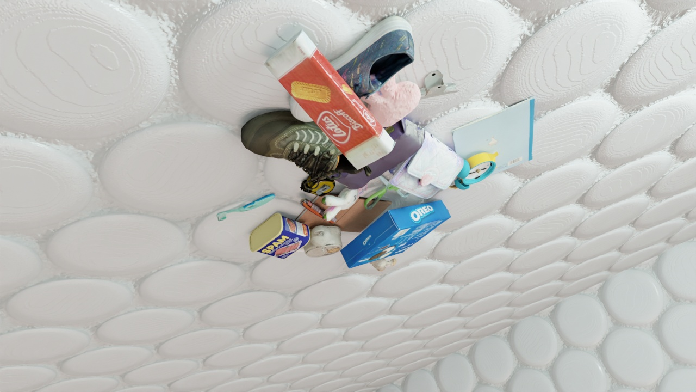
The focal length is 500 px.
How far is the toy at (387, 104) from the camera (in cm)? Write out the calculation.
Edges: (372, 115), (417, 84)
Physical size ≈ 9.3 cm
Size in the image = √((417 − 372)² + (115 − 84)²) = 55 px
Depth = focal length × physical size / size in the image = 500 × 9.3 / 55 = 84.5 cm
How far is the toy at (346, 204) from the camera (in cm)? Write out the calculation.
Edges: (321, 202), (366, 186)
Physical size ≈ 10.5 cm
Size in the image = √((366 − 321)² + (202 − 186)²) = 48 px
Depth = focal length × physical size / size in the image = 500 × 10.5 / 48 = 109.4 cm
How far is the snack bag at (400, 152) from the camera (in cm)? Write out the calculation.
Edges: (344, 185), (418, 126)
Physical size ≈ 18.9 cm
Size in the image = √((418 − 344)² + (185 − 126)²) = 95 px
Depth = focal length × physical size / size in the image = 500 × 18.9 / 95 = 99.5 cm
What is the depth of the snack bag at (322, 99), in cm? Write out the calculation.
Edges: (282, 46), (377, 159)
Physical size ≈ 22.4 cm
Size in the image = √((377 − 282)² + (159 − 46)²) = 148 px
Depth = focal length × physical size / size in the image = 500 × 22.4 / 148 = 75.7 cm
